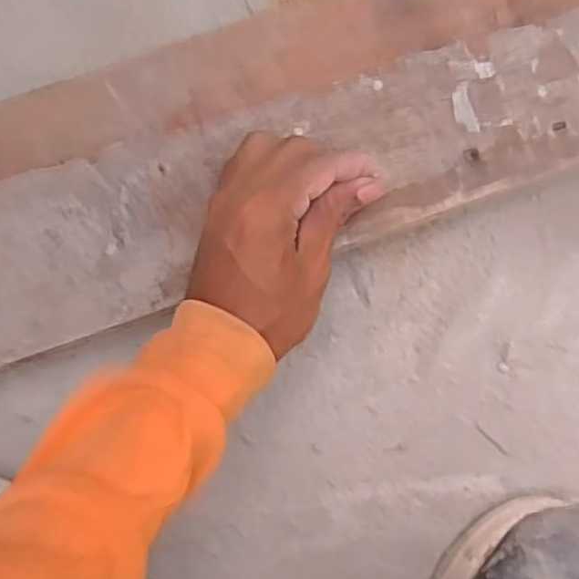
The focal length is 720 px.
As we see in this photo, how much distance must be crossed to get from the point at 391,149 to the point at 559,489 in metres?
0.241

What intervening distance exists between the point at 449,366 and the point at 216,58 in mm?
236

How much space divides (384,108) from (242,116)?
3.20 inches

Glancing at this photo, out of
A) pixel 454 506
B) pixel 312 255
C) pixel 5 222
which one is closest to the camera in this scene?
pixel 312 255

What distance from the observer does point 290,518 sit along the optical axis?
18.66 inches

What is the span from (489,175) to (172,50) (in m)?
0.196

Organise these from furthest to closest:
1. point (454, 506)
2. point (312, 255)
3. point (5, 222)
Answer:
point (454, 506)
point (5, 222)
point (312, 255)

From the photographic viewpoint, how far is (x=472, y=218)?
17.37 inches

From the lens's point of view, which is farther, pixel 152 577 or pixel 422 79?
pixel 152 577

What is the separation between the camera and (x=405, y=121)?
1.325ft

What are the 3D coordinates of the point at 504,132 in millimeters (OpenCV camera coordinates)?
(123, -90, 403)

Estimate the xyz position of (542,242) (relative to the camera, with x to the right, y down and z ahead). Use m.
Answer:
(0.157, -0.030, 0.443)

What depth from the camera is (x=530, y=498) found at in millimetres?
459

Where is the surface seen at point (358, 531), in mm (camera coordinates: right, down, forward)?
(45, 154, 474)

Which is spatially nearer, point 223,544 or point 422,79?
point 422,79

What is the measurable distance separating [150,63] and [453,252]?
0.706 feet

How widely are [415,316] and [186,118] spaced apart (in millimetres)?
185

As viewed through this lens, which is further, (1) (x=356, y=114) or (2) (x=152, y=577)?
(2) (x=152, y=577)

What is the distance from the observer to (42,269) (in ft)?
1.310

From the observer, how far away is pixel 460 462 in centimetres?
46.6

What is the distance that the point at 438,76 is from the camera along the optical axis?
0.404 meters

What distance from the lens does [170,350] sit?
33.1cm

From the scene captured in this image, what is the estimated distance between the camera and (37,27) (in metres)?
0.413
